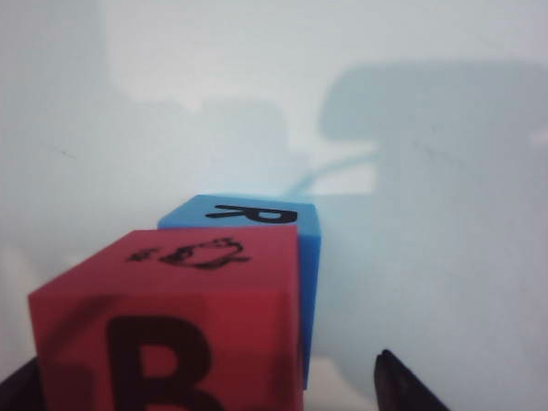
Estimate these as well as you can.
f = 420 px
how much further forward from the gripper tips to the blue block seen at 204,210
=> 6.3 centimeters along the approach axis.
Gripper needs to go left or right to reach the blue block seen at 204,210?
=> Pretty sure it's left.
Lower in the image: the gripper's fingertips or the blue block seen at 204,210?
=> The gripper's fingertips are lower in the image.
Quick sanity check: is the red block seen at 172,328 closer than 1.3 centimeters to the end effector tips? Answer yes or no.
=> No.
